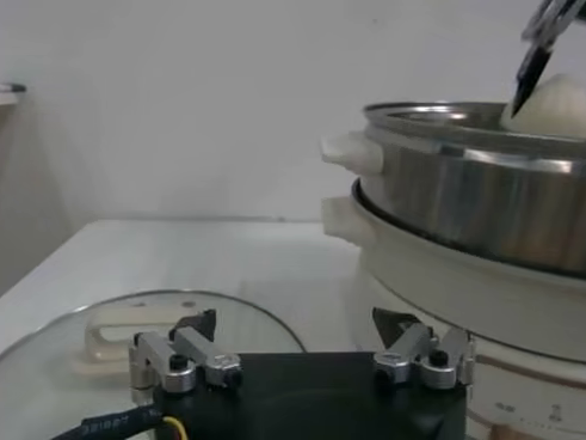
Q: Compared with pixel (452, 164), is pixel (68, 417) farther from the camera? Answer yes or no.
A: yes
Q: Compute the depth of pixel (510, 378) in camera coordinates. Measure in metres. Roughly is fine.
A: Around 0.25 m.
Q: I want to know how far pixel (448, 234) is from the camera. Measure in metres. Roughly is fine.
A: I'd estimate 0.25 m.
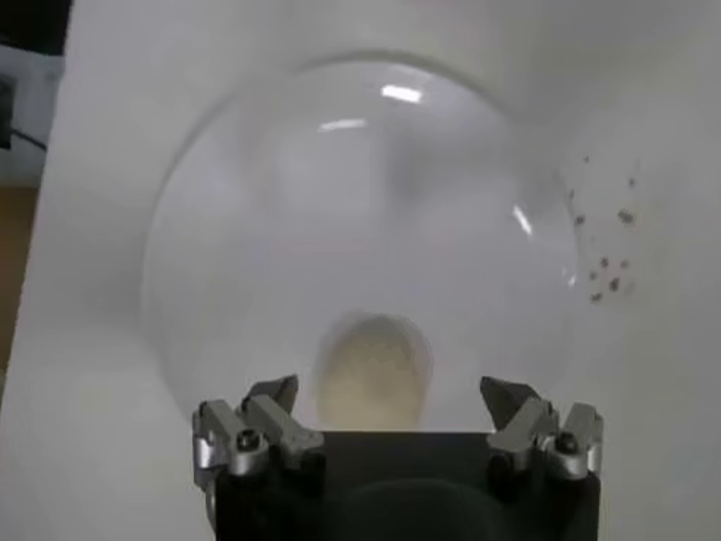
Q: Compute the depth of pixel (438, 180) in camera coordinates. Measure in metres. Roughly is fine.
A: Around 0.36 m.
Q: I want to know how far pixel (570, 69) is from the camera. Measure in metres. Roughly is fine.
A: I'd estimate 0.38 m.
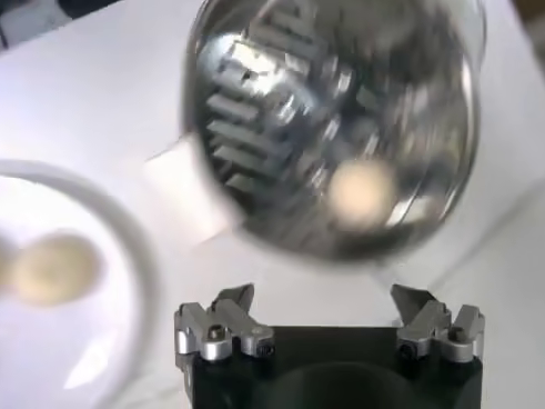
Q: Compute the depth of pixel (152, 290) in camera coordinates. Measure in metres. Roughly is fine.
A: Around 0.49 m.
Q: I want to know how far pixel (471, 362) is from the camera. Measure in metres. Roughly is fine.
A: I'd estimate 0.14 m.
